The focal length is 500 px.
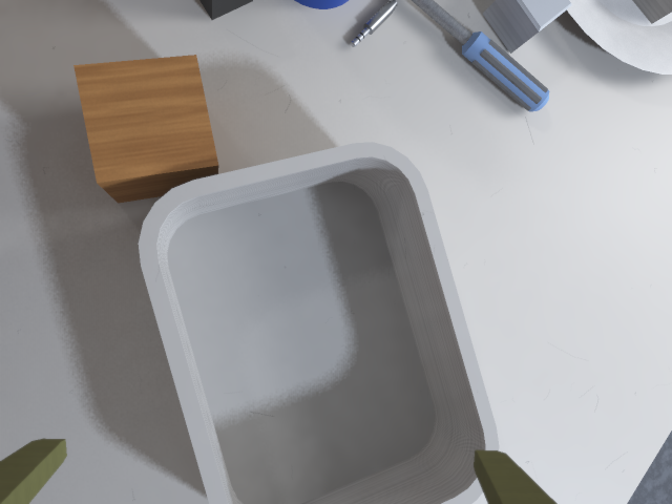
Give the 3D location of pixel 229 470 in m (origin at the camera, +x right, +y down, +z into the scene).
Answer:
(-0.052, 0.107, 0.245)

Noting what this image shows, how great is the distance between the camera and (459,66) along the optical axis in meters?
0.297

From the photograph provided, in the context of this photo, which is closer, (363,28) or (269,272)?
(269,272)

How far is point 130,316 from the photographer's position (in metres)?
0.242

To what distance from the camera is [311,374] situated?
0.258m

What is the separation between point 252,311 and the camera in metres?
0.253

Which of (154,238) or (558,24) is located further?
(558,24)

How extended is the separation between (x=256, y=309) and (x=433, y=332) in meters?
0.089

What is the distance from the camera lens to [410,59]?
0.948 ft

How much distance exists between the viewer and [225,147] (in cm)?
25.9

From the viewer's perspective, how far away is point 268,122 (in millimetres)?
265

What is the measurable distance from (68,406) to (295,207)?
0.144 meters

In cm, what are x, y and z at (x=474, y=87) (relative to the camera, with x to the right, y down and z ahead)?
(8.3, -9.8, 29.8)

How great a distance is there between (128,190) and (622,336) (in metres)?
0.296

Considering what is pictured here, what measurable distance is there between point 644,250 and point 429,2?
0.672 feet

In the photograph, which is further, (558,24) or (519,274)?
(558,24)

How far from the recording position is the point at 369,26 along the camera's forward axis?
278mm
